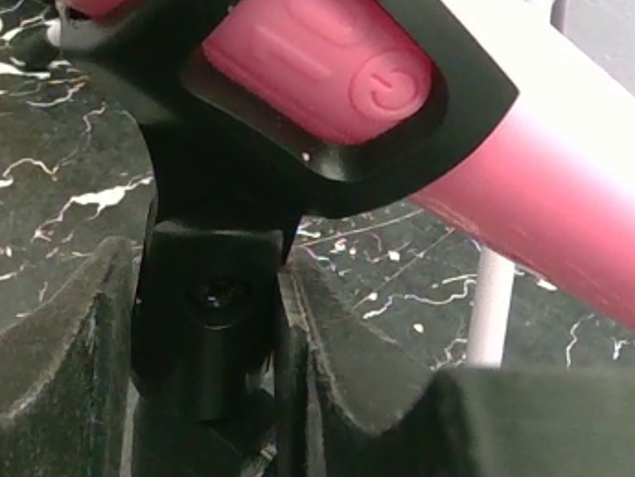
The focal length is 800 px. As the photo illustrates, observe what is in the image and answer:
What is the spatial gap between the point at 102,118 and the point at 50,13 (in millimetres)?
118

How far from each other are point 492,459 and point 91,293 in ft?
0.287

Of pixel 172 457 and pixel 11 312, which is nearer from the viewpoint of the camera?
pixel 172 457

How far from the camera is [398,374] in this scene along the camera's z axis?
0.086 metres

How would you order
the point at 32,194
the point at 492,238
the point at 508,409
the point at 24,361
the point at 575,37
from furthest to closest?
the point at 575,37 → the point at 32,194 → the point at 492,238 → the point at 24,361 → the point at 508,409

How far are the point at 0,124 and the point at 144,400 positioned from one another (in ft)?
1.121

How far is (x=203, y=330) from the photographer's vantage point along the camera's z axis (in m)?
0.114

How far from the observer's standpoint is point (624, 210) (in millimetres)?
121

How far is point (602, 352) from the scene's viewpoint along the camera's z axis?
42.4cm

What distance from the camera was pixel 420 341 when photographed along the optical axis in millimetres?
391

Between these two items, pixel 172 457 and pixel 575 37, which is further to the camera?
pixel 575 37

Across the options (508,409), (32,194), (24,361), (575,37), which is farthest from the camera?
(575,37)

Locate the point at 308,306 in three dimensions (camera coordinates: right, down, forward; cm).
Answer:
(-0.2, 0.9, 10.9)

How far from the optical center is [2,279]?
34.3 cm

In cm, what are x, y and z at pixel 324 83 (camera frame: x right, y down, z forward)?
(0.1, -1.8, 9.2)

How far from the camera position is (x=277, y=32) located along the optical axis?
3.42 inches

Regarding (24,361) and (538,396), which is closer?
(538,396)

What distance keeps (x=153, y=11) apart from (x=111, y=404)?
51mm

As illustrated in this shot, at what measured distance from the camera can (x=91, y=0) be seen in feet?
0.269

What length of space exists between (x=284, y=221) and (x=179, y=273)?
1.6 cm

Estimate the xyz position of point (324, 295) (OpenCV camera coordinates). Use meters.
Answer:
(0.001, 0.008, 0.115)

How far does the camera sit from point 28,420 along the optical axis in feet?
0.220

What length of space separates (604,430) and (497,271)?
27.4 cm
